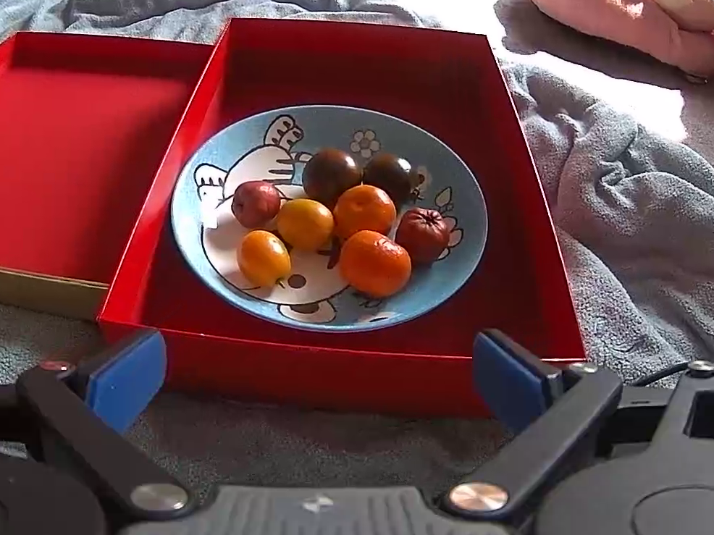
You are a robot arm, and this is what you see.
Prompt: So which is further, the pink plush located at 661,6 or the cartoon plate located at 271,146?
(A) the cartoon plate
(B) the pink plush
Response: (B) the pink plush

